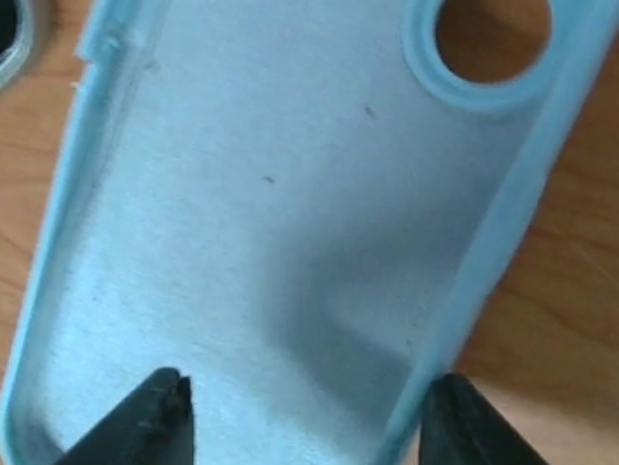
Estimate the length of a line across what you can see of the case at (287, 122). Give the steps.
Physical size: about 8.3 cm
Edge pixels: (80, 48), (535, 212)
Apparent size = sqrt((535 - 80)^2 + (212 - 48)^2) = 484 px
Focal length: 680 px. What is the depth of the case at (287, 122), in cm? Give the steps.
Depth = focal length * physical size / apparent size = 680 * 8.3 / 484 = 11.7 cm
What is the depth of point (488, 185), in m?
0.106
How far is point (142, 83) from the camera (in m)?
0.121
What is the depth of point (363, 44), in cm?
10.7
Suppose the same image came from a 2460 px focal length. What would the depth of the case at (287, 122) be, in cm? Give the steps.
Depth = focal length * physical size / apparent size = 2460 * 8.3 / 484 = 42.2 cm
